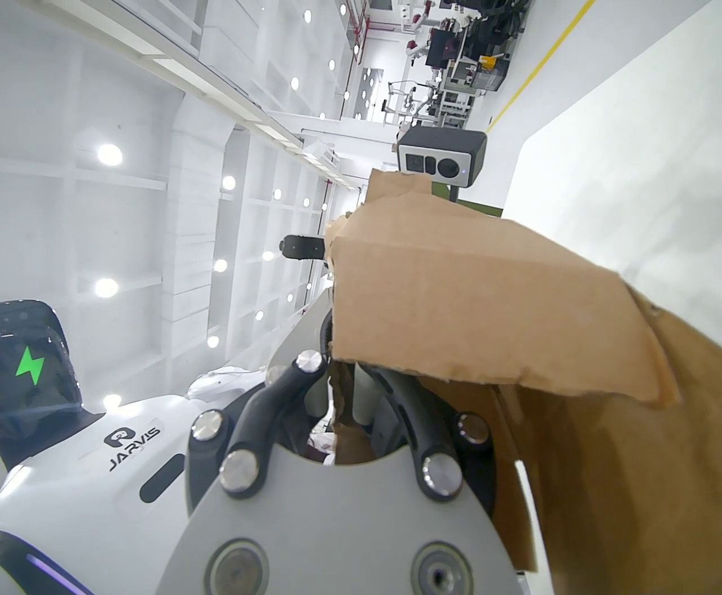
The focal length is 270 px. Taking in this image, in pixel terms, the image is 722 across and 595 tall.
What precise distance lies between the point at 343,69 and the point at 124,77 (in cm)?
432.2

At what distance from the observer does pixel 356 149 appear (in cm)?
460.1

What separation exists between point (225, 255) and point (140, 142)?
2.031m

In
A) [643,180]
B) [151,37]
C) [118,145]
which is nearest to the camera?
[643,180]

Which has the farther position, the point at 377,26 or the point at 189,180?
the point at 377,26

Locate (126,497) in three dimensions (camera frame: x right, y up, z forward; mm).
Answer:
(-264, -249, 270)

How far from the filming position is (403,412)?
0.231 ft

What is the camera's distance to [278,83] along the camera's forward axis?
4.499 meters

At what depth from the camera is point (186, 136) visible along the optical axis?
3.760 metres

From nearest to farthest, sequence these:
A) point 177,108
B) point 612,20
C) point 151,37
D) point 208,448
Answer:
1. point 208,448
2. point 612,20
3. point 151,37
4. point 177,108

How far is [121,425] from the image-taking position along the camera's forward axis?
1.097 ft

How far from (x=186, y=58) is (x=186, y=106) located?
2.571 feet

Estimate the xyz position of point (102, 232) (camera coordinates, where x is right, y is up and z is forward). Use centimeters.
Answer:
(-329.6, 61.0, 326.8)

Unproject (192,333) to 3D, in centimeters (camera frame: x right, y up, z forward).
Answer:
(-277.2, -90.7, 440.9)

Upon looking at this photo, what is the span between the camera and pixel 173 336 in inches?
161.75

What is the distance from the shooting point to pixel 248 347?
18.121ft

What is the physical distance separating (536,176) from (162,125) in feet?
15.844

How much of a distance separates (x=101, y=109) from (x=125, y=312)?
8.628ft

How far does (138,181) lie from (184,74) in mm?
1524

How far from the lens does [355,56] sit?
574.6cm

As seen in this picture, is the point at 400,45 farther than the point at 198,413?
Yes

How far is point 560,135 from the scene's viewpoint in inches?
16.36

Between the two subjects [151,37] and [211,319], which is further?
[211,319]
